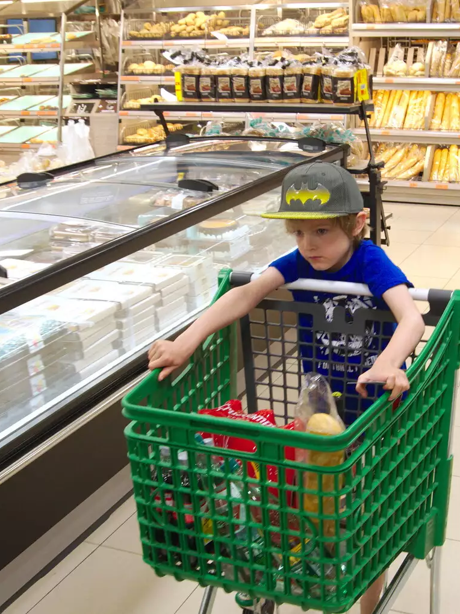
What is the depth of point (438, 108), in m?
7.141
